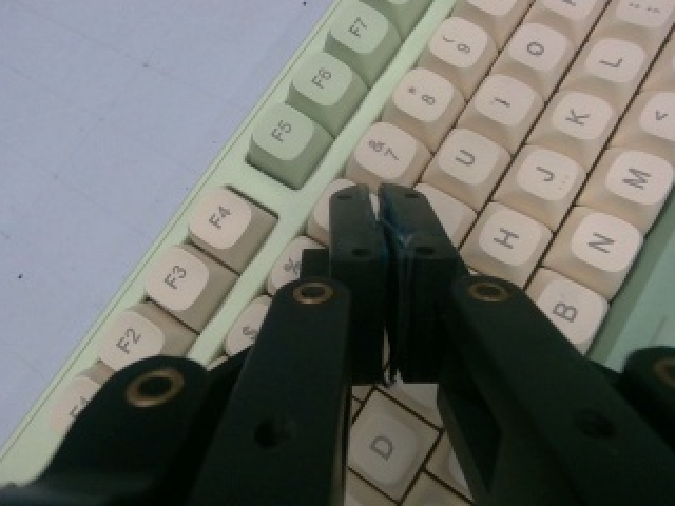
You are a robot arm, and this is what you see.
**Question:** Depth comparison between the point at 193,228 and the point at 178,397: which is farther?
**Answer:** the point at 193,228

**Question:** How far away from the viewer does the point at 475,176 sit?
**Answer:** 11.6 cm

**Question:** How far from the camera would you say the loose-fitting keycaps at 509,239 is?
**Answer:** 10.9 cm

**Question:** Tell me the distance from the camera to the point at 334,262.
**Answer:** 8.1 cm

